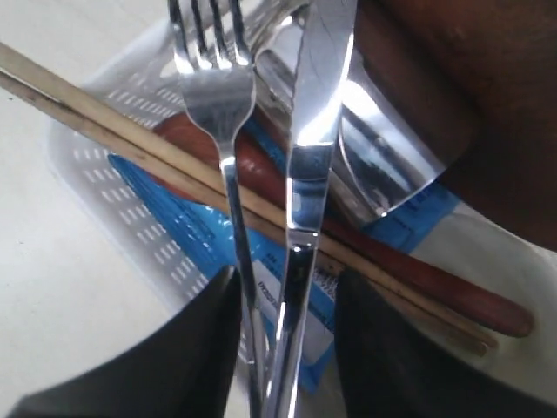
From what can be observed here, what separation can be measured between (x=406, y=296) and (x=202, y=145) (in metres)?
0.109

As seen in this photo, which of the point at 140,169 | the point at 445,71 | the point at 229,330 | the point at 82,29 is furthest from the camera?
the point at 82,29

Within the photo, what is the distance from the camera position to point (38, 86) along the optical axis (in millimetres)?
137

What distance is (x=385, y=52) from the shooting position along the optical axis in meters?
0.151

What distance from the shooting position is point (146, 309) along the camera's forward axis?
0.792 ft

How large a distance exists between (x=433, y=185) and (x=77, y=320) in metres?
0.206

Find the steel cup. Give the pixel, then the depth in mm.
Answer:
[383, 148], 148 mm

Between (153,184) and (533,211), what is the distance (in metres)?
0.153

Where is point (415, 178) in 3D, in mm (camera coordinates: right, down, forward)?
(47, -5, 146)

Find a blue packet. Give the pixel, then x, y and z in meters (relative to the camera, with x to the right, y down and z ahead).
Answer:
(184, 219), at (-0.041, 0.012, 0.187)

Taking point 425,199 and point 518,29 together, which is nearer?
point 518,29

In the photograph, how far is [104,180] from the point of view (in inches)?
6.61

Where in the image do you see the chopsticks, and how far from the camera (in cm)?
(131,140), 14.8 cm

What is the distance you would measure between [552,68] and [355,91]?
0.057 meters

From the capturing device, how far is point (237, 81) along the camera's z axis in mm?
148

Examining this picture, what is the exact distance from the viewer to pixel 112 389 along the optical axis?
0.201ft

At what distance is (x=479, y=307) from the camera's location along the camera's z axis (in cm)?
18.5

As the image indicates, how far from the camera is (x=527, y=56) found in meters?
0.115

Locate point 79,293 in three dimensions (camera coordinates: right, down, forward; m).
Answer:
(-0.110, 0.056, 0.240)

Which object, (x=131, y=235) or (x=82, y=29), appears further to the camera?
(x=82, y=29)

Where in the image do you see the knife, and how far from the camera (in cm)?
(318,131), 11.8 cm
